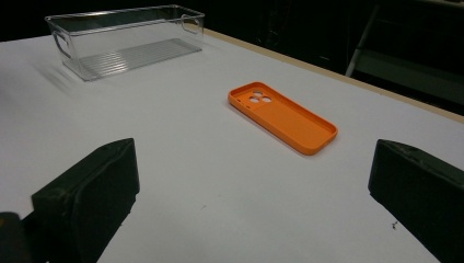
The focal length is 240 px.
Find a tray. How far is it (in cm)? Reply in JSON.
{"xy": [109, 42], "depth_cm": 36.5}
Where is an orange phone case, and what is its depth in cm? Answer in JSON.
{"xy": [300, 128], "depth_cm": 32.1}
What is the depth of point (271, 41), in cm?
199.5
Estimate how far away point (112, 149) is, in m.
0.070
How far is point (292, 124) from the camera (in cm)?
32.9
